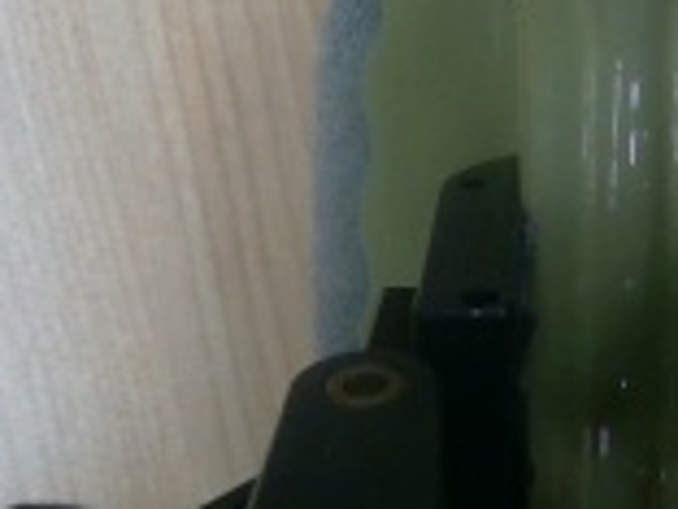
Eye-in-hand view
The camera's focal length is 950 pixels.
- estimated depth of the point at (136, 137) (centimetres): 16.5
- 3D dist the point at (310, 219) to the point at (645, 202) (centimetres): 9.1
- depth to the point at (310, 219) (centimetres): 17.0
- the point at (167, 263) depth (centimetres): 16.7
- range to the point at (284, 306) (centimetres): 17.0
